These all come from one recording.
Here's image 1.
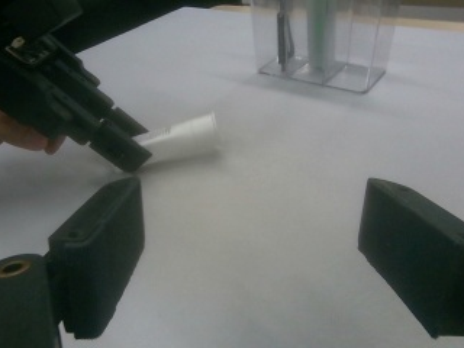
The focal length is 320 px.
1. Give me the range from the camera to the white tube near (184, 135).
The white tube near (184, 135) is at a depth of 24 cm.
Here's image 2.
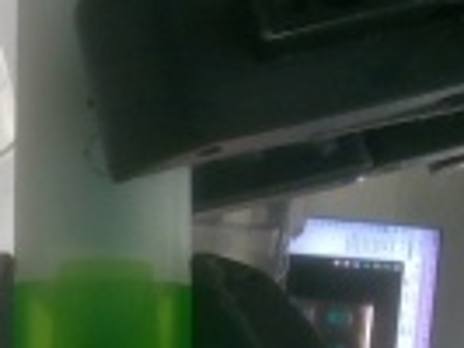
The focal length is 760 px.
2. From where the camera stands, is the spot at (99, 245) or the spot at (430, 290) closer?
Of the spot at (99, 245) and the spot at (430, 290), the lower depth value goes to the spot at (99, 245).
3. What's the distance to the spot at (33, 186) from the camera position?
The depth of the spot at (33, 186) is 8 cm.
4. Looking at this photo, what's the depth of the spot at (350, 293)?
Along the camera's viewing axis, the spot at (350, 293) is 171 cm out.
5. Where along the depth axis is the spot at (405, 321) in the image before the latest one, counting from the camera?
Measured from the camera, the spot at (405, 321) in the image before the latest one is 15 cm away.
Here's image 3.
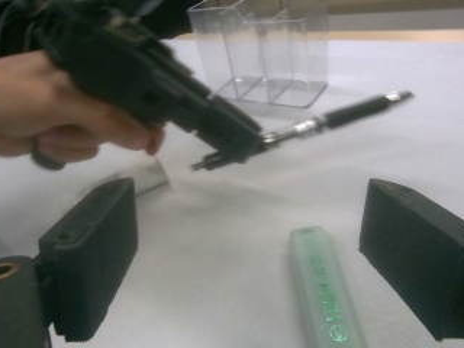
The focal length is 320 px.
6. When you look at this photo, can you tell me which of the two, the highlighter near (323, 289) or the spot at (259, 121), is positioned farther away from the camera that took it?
Between the highlighter near (323, 289) and the spot at (259, 121), the greater distance from the camera belongs to the spot at (259, 121).
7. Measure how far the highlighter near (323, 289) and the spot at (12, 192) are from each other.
Measured in 3D, the distance from the highlighter near (323, 289) to the spot at (12, 192) is 32 cm.
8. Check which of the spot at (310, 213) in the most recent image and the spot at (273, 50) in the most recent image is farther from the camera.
For the spot at (310, 213) in the most recent image versus the spot at (273, 50) in the most recent image, the deeper object is the spot at (273, 50) in the most recent image.
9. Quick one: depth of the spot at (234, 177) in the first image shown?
The spot at (234, 177) in the first image shown appears at a camera distance of 24 cm.
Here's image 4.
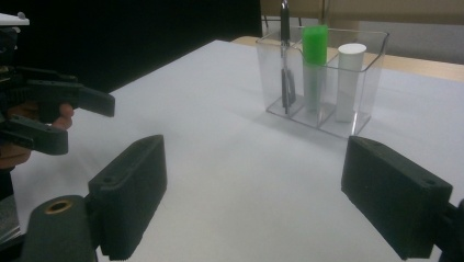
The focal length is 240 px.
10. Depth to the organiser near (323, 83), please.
The estimated depth of the organiser near (323, 83) from the camera is 25 cm.
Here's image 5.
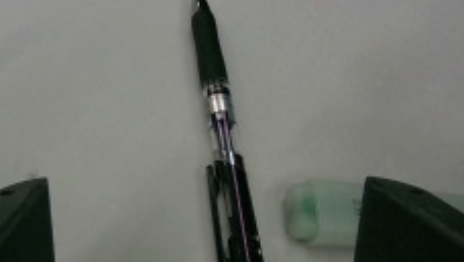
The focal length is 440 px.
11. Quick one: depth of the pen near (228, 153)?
The pen near (228, 153) sits 18 cm from the camera.
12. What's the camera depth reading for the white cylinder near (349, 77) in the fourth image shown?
Seen from the camera, the white cylinder near (349, 77) in the fourth image shown lies at a depth of 23 cm.
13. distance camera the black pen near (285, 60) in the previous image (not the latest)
The distance from the camera to the black pen near (285, 60) in the previous image (not the latest) is 27 cm.
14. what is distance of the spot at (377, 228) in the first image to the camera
The z-distance from the camera to the spot at (377, 228) in the first image is 9 cm.
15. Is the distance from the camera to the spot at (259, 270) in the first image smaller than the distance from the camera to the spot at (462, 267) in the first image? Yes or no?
no
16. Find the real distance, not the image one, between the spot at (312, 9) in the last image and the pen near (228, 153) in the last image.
The distance separating the spot at (312, 9) in the last image and the pen near (228, 153) in the last image is roughly 11 cm.
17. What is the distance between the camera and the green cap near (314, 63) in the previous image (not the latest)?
The distance from the camera to the green cap near (314, 63) in the previous image (not the latest) is 25 cm.
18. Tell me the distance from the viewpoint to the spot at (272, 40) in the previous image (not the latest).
The z-distance from the camera to the spot at (272, 40) in the previous image (not the latest) is 30 cm.
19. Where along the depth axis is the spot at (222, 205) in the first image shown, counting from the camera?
The spot at (222, 205) in the first image shown sits 22 cm from the camera.
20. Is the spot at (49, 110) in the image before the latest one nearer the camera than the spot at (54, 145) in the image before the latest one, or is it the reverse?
Between the spot at (49, 110) in the image before the latest one and the spot at (54, 145) in the image before the latest one, the one closer to the camera is the spot at (54, 145) in the image before the latest one.
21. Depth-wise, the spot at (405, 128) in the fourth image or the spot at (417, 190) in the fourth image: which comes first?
The nearer to the camera, of the spot at (405, 128) in the fourth image and the spot at (417, 190) in the fourth image, is the spot at (417, 190) in the fourth image.
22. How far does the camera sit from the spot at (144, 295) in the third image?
The camera sees the spot at (144, 295) in the third image at a depth of 19 cm.
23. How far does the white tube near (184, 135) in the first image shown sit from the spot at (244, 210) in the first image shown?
The real-world distance between the spot at (244, 210) in the first image shown and the white tube near (184, 135) in the first image shown is approximately 7 cm.
